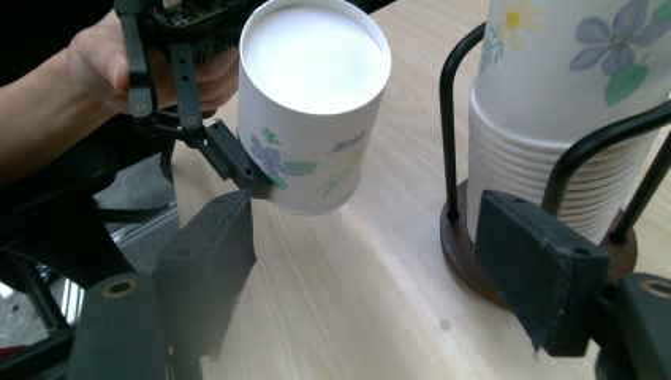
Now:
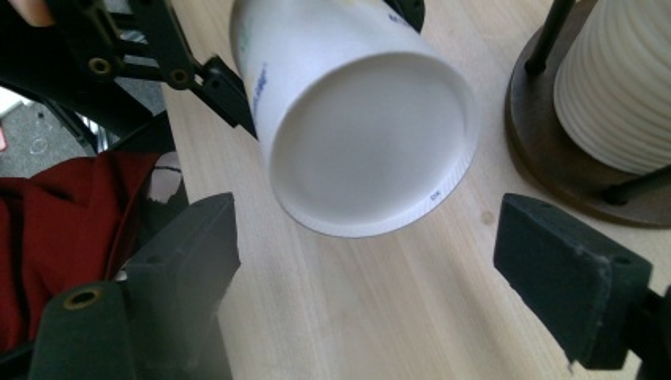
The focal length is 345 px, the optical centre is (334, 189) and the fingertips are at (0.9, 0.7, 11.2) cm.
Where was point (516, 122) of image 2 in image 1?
[449, 251]
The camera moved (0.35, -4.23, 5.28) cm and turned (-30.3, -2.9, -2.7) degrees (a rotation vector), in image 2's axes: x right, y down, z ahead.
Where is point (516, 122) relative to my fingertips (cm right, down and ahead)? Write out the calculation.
Match in image 1: (449, 251)
Lens distortion: small
Corrected for the turn = (449, 251) rotated by (30.3, 2.9, 2.7) degrees = (476, 69)
Disparity in y = 69 - 122 = -53 px
Pixels from centre = 69 - 189 = -120 px
Depth = (focal length · move down - pixels from centre · move ahead) / disparity = (345 · (-4.23) - (-120) · 5.28) / (-53) = (-1459.35 - (-633.6)) / (-53) = -825.75 / (-53) = 15.6 cm
Right of the camera = (x - centre x) · depth / focal length = (516 - 334) · 15.6 / 345 = 8.2 cm
Down from the camera = (y - centre y) · depth / focal length = (122 - 189) · 15.6 / 345 = -3.0 cm
From the fingertips = (right, down, depth) - fingertips = (8.2, -3.0, 15.6) - (0.9, 0.7, 11.2) = (7.3, -3.7, 4.4) cm
Would closing now pinch that exact spot? no
